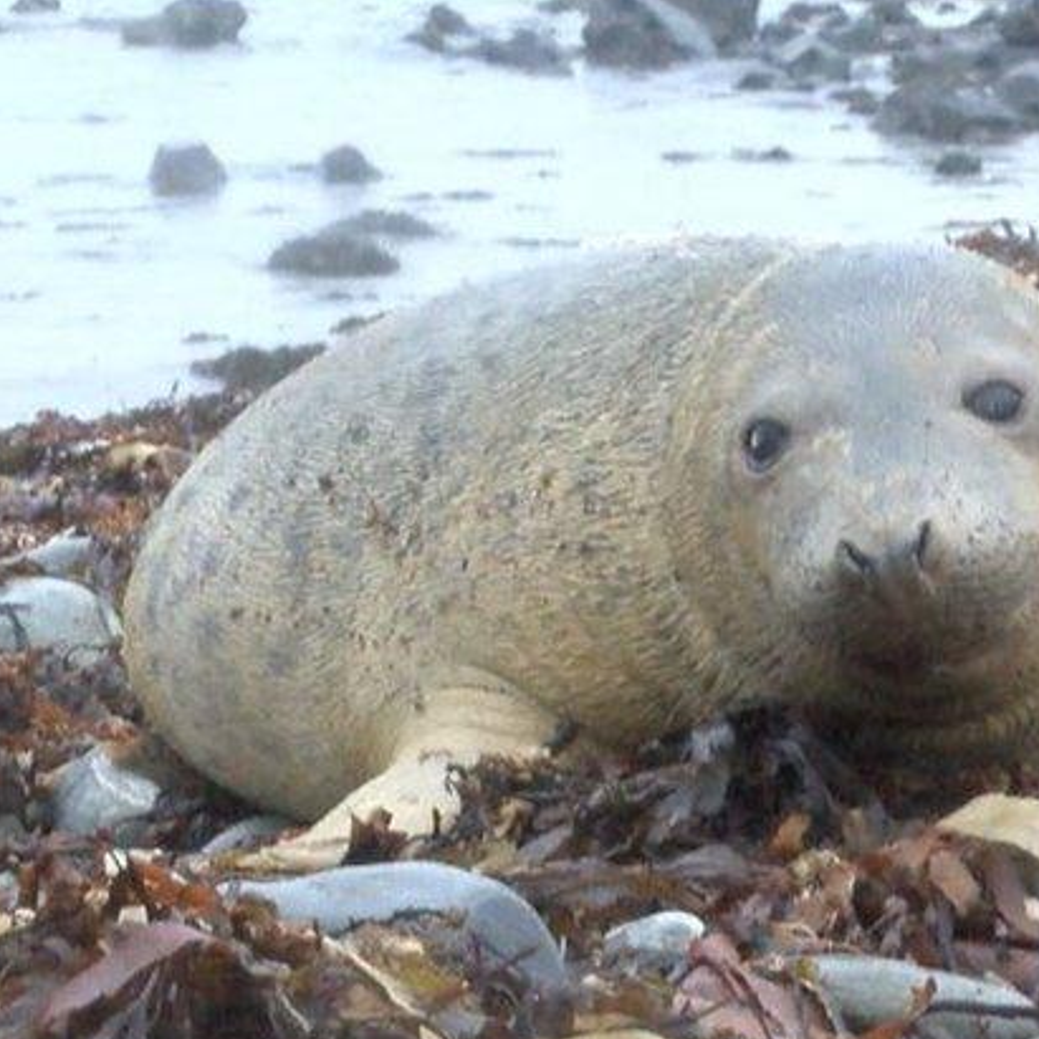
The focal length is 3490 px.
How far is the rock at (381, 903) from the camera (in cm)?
361.7
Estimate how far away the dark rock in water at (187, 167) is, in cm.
1770.3
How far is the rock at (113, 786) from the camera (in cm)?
573.0
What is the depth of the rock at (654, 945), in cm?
383.0
